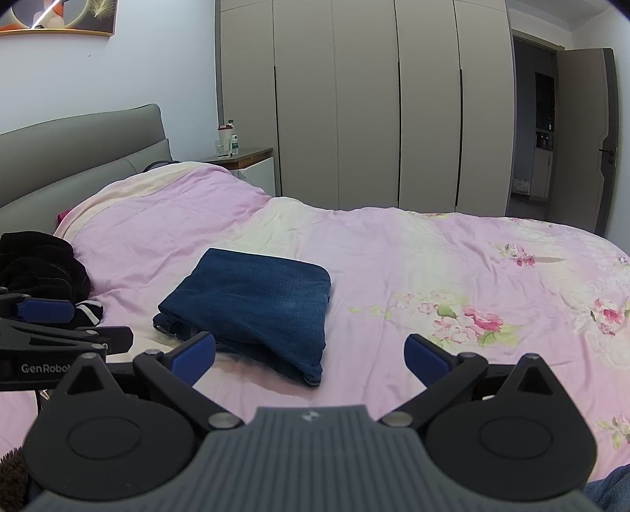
Prompt: Where along the depth axis is the spot at pixel column 386, row 265, counting from the camera?
[a] 64.1 cm
[b] 102.2 cm
Response: [a] 64.1 cm

Prompt: Work out how far the spot at pixel column 357, row 141 is from the camera's viewpoint.
[a] 107.1 cm
[b] 62.8 cm
[c] 182.5 cm
Response: [c] 182.5 cm

Prompt: Which is the far one, the spot at pixel column 217, row 253 or the spot at pixel column 291, row 145?
[a] the spot at pixel column 291, row 145
[b] the spot at pixel column 217, row 253
Response: [a] the spot at pixel column 291, row 145

Prompt: Check whether the distance from the camera to the spot at pixel column 240, row 281 exceeds 30 cm.
[a] Yes
[b] No
Response: [a] Yes

Prompt: How far is the spot at pixel column 386, row 25 from me, looking through this camera?
[a] 141.9 cm
[b] 92.2 cm
[c] 336.4 cm
[d] 218.5 cm
Response: [a] 141.9 cm

Prompt: what is distance of the spot at pixel column 210, row 221 to the camera
[a] 741.2 cm
[b] 170.7 cm
[c] 81.9 cm
[d] 355.7 cm
Response: [c] 81.9 cm

Prompt: distance the spot at pixel column 386, row 25 and the spot at pixel column 386, row 265
[a] 262.7 cm
[b] 384.7 cm
[c] 179.3 cm
Response: [c] 179.3 cm

Prompt: What distance separates the spot at pixel column 217, row 253 from the spot at pixel column 210, row 221?
[a] 6.4 cm
[b] 13.2 cm
[c] 27.2 cm
[d] 55.9 cm
Response: [c] 27.2 cm

